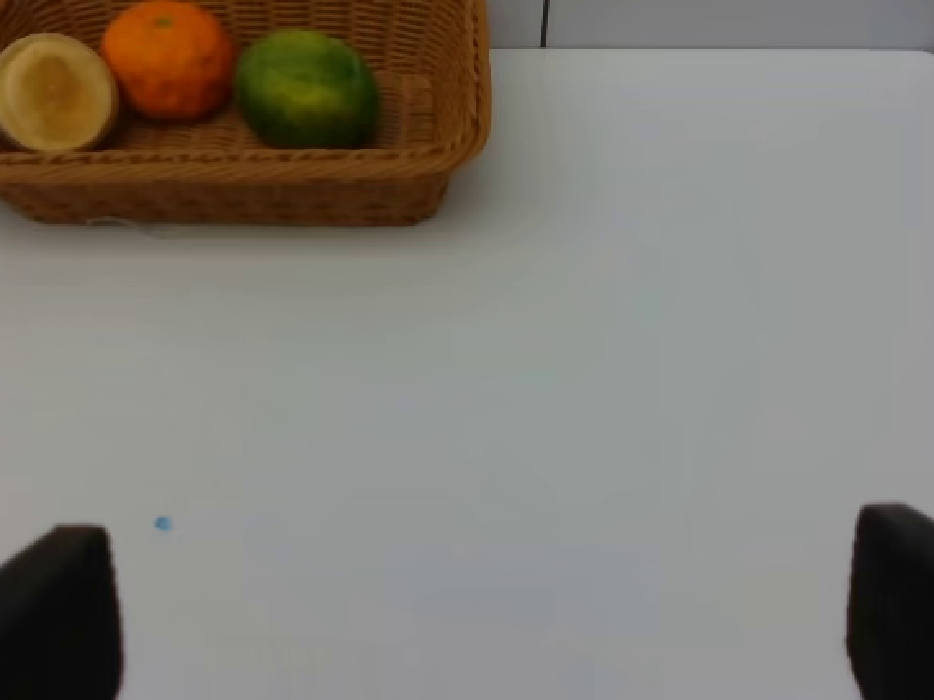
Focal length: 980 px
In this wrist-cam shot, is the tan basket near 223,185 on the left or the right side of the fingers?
Left.

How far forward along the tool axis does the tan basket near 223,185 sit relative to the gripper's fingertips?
Around 39.1cm.

